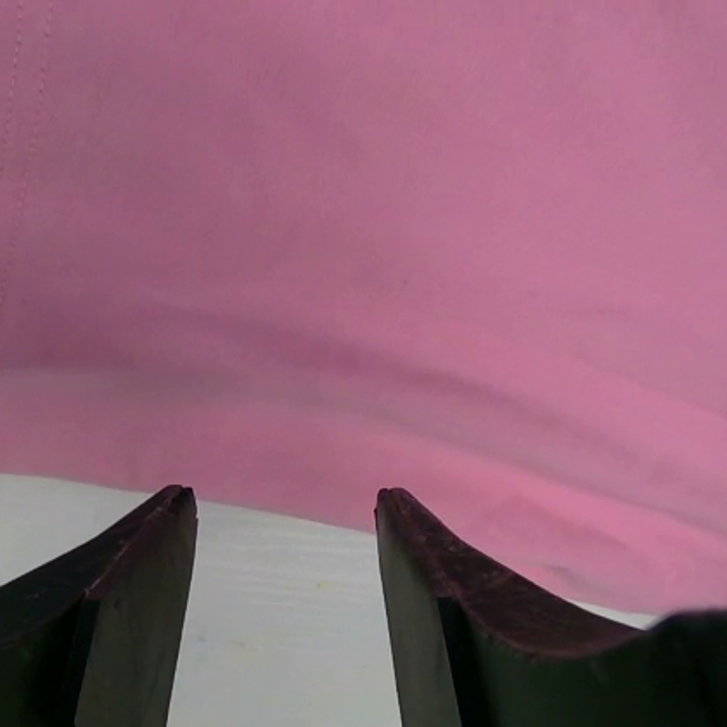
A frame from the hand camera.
[request] lateral delta fingertips to the pink hem at <270, 400>
I need it in metres.
[reply] left 0.007 metres
[request] I need the approach-axis distance from the fingertips to the pink hem at <270, 400>.
A. 0.100 metres B. 0.061 metres
[reply] B. 0.061 metres
